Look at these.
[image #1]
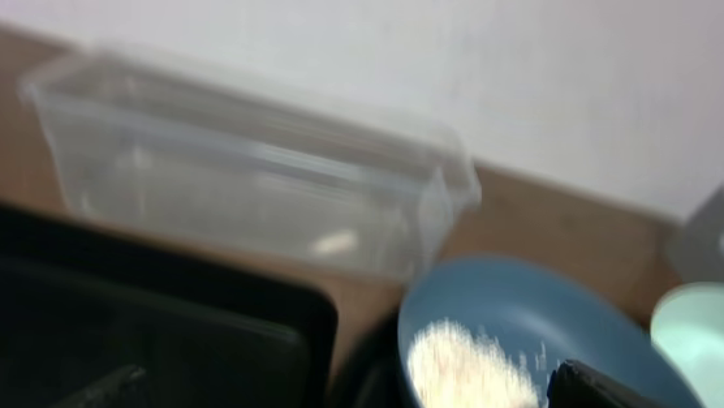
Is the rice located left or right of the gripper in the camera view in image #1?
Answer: Right
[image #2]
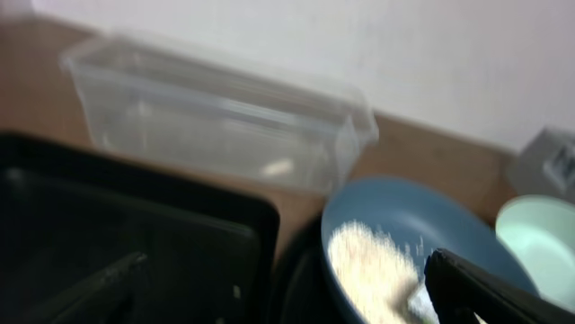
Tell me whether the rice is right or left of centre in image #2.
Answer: Right
